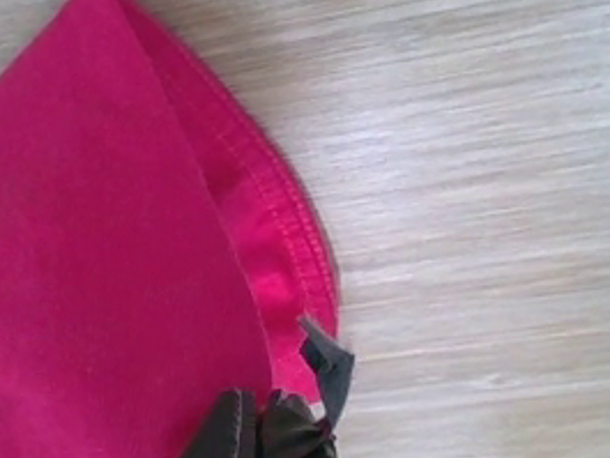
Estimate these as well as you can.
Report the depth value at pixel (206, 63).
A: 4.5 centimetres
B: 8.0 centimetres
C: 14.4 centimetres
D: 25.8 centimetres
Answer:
D
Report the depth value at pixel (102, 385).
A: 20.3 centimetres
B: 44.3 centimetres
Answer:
A
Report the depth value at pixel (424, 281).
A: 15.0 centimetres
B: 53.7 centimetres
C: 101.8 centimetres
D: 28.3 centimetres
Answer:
D
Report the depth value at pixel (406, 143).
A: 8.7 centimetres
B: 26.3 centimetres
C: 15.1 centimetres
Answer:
B
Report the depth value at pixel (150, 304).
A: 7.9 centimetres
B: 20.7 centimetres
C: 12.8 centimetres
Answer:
B
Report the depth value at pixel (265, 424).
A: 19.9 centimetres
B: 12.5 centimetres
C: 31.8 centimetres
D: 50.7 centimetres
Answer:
B
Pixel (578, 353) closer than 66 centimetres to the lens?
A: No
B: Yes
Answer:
B
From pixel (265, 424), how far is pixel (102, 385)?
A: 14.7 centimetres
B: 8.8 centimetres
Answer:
B
